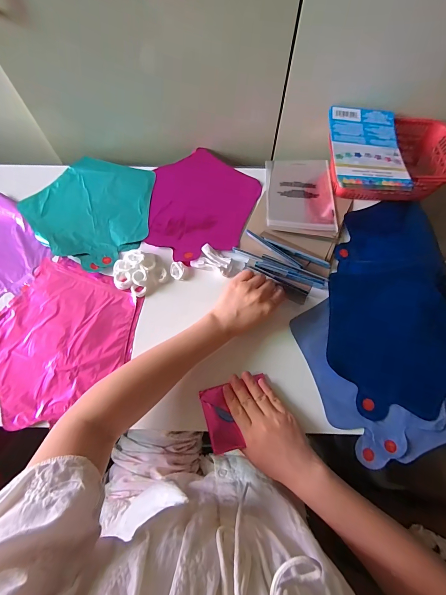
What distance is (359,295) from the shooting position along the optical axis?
0.49 metres

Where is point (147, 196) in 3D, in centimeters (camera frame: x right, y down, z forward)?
(-14.6, -19.6, 57.3)

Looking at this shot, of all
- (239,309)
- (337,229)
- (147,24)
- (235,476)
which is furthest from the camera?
(147,24)

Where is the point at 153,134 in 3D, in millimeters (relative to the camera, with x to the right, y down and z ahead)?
(-181, -428, 781)

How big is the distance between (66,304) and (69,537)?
0.34 m

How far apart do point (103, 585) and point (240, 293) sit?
1.048 ft

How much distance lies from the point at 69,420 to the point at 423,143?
0.76 meters

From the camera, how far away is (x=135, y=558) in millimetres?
228

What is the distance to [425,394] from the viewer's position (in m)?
0.43

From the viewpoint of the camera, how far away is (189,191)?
1.904 feet

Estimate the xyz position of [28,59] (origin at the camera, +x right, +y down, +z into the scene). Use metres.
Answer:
(-0.348, -0.426, 0.531)

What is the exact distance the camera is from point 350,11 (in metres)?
0.52

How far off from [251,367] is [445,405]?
282 millimetres

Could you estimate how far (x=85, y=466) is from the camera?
10.94 inches

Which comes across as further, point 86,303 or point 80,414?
point 86,303

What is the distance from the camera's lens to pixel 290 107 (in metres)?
0.63

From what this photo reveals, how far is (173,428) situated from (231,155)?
22.41 inches

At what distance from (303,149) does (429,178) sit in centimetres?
26.2

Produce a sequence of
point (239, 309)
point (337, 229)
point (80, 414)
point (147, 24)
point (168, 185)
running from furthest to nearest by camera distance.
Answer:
point (147, 24) → point (168, 185) → point (337, 229) → point (239, 309) → point (80, 414)

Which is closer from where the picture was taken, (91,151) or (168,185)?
(168,185)

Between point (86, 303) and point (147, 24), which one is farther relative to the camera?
point (147, 24)

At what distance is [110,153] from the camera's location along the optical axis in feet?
2.42

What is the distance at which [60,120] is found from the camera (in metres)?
0.63
